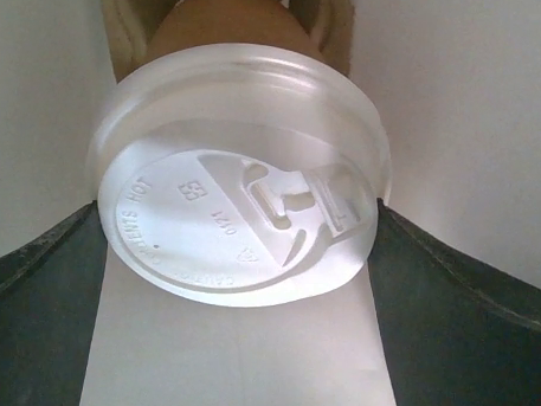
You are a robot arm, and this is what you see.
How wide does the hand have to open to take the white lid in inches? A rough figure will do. Something like 3 inches.
